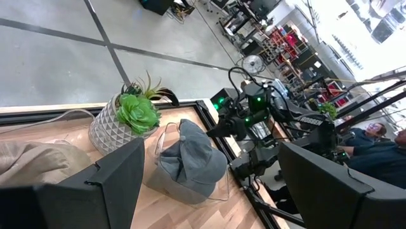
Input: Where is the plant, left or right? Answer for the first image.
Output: left
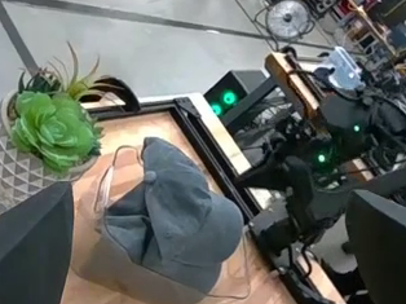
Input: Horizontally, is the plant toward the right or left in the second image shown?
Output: left
